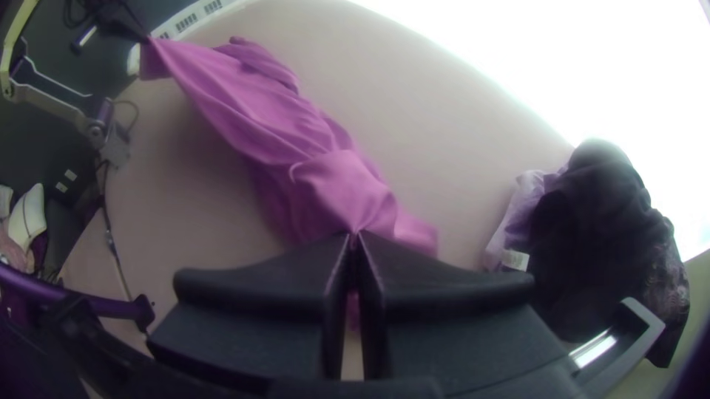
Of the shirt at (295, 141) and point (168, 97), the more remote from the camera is point (168, 97).
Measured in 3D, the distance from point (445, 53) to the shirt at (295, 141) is 38.0cm.
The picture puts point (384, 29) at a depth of 50.7cm.
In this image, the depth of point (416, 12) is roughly 55.2cm.
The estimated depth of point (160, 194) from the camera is 32.7cm.
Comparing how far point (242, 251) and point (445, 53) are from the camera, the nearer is point (242, 251).
